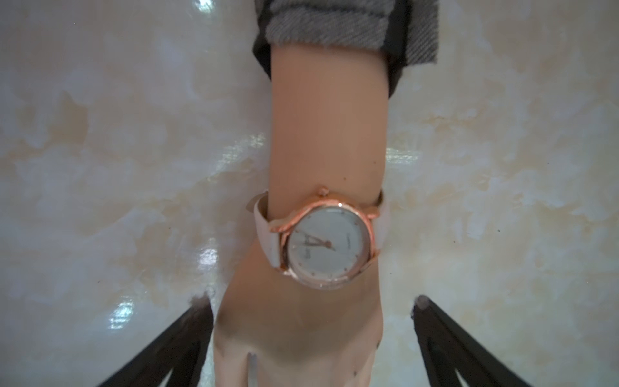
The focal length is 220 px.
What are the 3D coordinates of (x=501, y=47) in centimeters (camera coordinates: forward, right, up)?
(12.1, 10.8, 7.4)

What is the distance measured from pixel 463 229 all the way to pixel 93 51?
0.21m

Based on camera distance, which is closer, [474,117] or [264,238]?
[264,238]

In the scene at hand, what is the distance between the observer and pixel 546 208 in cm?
14.5

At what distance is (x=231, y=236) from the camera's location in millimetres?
118

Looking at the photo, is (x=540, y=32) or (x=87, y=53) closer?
(x=87, y=53)

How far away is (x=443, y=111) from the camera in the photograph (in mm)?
123

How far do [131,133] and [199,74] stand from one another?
4.2 cm

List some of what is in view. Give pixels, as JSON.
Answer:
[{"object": "watch", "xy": [326, 246]}]

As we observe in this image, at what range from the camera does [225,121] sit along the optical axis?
0.11 m

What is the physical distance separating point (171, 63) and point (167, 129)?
2.8 cm

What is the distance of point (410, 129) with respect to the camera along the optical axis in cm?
12.2

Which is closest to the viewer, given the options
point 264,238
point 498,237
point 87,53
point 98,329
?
point 264,238

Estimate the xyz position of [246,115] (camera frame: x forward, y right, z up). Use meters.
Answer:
(0.108, -0.031, 0.035)

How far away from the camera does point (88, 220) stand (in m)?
0.11

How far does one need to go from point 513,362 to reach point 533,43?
0.682ft

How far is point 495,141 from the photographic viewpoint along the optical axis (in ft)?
0.43

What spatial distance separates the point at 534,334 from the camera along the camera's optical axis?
164 millimetres
